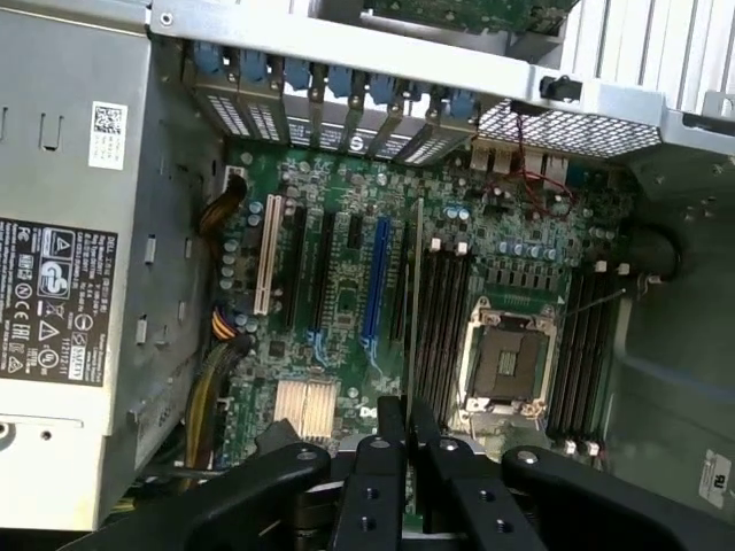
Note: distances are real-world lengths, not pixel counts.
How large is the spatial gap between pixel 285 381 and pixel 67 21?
0.250m

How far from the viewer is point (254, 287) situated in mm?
338

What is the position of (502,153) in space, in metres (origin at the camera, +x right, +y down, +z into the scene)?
(0.102, -0.096, 0.338)

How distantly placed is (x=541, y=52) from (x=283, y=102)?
0.230 m

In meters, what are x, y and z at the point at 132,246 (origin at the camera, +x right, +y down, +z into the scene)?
(-0.099, -0.015, 0.190)

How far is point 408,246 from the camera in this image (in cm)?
35.0

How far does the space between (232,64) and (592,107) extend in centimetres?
17.0

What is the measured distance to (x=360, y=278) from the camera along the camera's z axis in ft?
1.143

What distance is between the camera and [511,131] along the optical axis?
0.290 metres

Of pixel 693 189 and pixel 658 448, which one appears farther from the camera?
pixel 658 448

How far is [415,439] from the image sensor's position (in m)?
0.122

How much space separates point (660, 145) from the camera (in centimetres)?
26.8

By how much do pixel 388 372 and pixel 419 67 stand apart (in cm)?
23.2

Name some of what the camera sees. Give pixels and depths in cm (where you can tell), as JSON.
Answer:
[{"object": "socket", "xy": [504, 364], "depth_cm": 36.8}, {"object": "ram", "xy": [416, 277]}]

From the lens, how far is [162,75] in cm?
19.6

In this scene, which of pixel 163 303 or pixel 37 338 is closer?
pixel 37 338

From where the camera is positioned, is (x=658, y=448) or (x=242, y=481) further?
(x=658, y=448)

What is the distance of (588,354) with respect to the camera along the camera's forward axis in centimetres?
37.6
